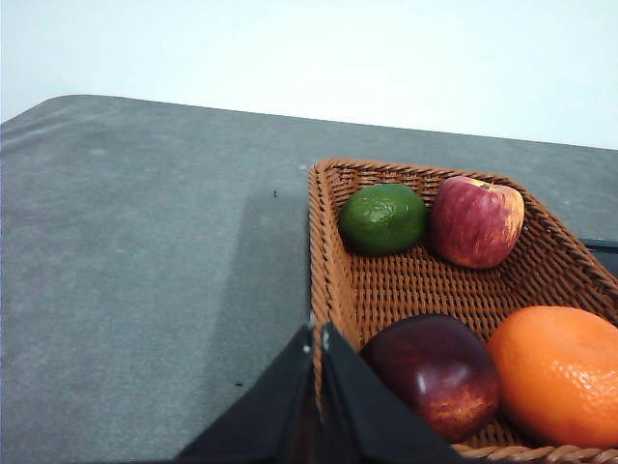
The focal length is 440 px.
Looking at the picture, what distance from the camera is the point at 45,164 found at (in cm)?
46.7

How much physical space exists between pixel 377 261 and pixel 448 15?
46.7 centimetres

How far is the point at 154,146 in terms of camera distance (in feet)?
1.793

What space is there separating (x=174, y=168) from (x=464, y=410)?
411 millimetres

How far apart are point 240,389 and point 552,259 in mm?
241

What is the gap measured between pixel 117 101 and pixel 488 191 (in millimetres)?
588

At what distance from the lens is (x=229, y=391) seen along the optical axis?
0.825 feet

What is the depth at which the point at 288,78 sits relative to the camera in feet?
2.265

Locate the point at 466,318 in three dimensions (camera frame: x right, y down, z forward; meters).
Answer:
(0.104, 0.062, 0.315)

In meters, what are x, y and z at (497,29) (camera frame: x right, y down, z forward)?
(0.264, -0.302, 0.661)

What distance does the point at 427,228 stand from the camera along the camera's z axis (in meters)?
0.380

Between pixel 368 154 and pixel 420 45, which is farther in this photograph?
pixel 420 45

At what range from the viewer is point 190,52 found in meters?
0.667

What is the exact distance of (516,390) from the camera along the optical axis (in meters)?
0.216

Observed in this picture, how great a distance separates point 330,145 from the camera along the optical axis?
0.630m

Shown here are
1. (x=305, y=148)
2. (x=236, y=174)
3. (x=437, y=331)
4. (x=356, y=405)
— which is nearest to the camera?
(x=356, y=405)

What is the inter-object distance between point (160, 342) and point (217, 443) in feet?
0.739

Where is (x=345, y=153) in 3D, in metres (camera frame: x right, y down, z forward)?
(0.033, -0.108, 0.608)

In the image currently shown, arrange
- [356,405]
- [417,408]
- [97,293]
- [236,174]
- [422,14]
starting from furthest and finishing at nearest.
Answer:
1. [422,14]
2. [236,174]
3. [97,293]
4. [417,408]
5. [356,405]

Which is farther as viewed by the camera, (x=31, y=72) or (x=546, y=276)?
(x=31, y=72)

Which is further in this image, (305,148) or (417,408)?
(305,148)

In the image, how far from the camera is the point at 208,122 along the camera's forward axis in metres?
0.654

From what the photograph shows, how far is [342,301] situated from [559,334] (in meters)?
0.113
